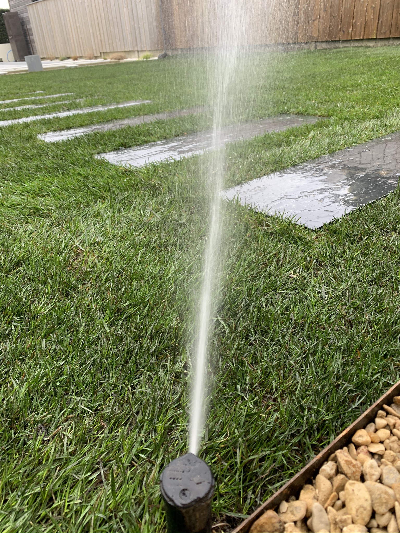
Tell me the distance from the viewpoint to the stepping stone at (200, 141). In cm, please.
Roughly 283.7 cm from the viewpoint.
